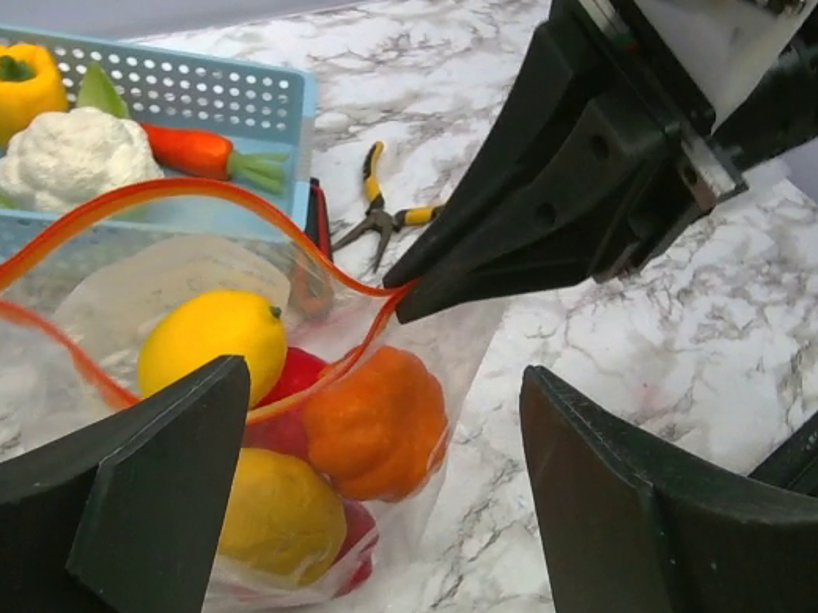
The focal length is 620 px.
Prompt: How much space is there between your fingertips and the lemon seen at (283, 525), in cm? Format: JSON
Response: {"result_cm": 16.7}

